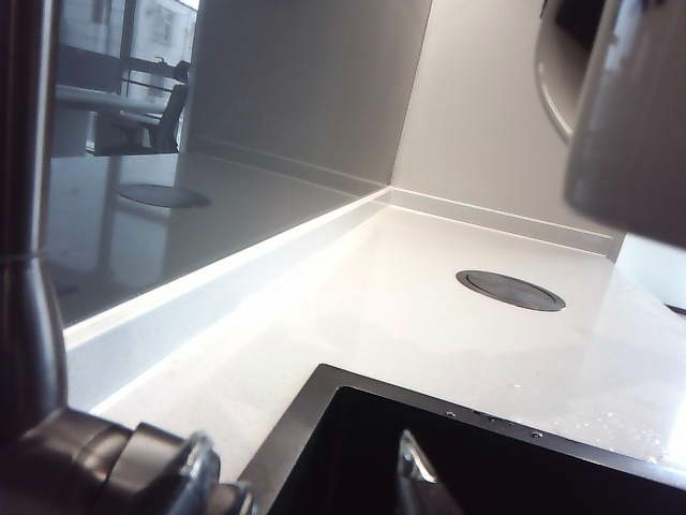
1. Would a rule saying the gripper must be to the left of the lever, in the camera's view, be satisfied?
no
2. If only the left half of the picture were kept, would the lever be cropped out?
no
